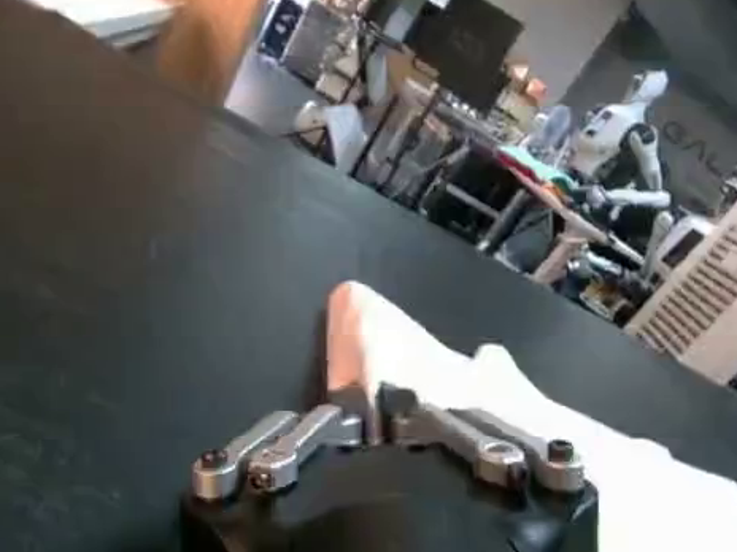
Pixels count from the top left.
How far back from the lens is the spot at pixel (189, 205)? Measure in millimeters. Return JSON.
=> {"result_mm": 327}
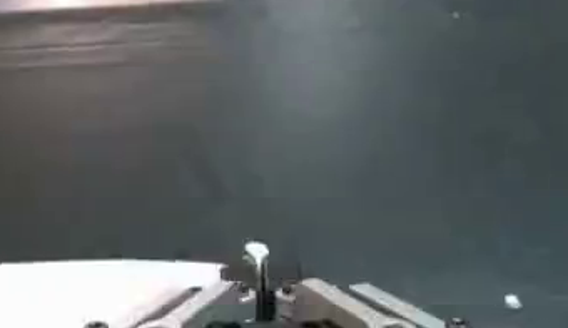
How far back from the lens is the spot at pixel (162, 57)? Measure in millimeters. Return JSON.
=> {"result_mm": 378}
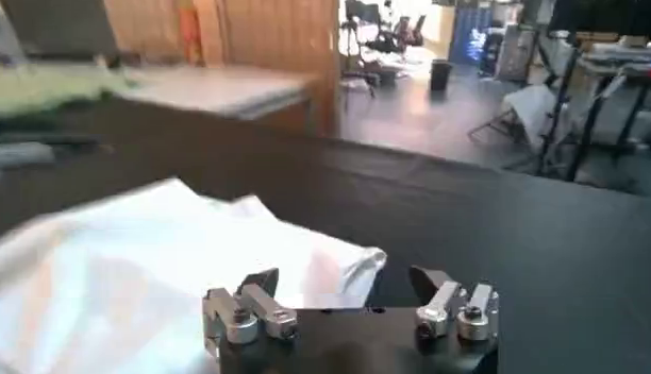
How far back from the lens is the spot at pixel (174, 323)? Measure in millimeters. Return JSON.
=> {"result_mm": 239}
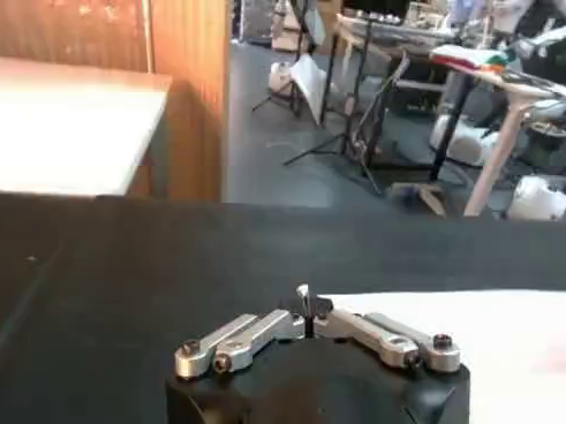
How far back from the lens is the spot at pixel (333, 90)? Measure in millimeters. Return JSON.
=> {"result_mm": 3523}
